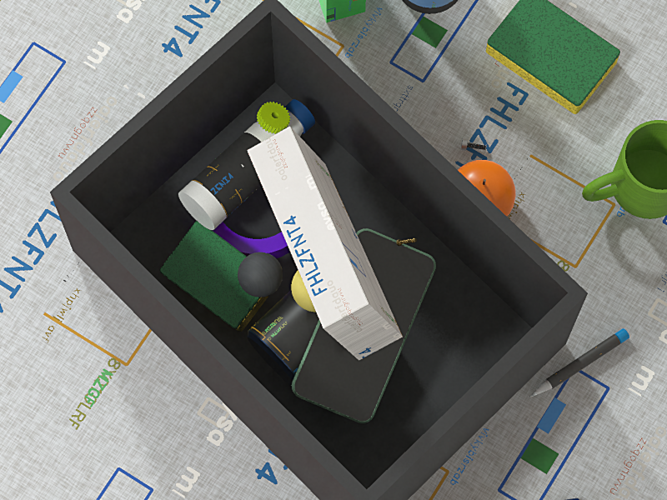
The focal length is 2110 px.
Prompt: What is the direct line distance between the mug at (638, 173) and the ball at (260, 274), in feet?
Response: About 1.3 feet.

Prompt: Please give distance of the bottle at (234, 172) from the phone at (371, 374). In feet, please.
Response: Roughly 0.7 feet in a straight line.

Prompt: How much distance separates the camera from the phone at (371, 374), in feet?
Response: Depth: 6.0 feet.

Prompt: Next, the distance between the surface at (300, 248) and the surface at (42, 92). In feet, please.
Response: Roughly 1.3 feet.

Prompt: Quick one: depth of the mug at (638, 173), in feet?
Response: 6.4 feet, roughly.

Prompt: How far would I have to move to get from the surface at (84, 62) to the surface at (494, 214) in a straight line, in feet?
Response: Estimated: 1.5 feet.

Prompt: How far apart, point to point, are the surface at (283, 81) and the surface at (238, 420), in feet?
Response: It comes to 1.0 feet.

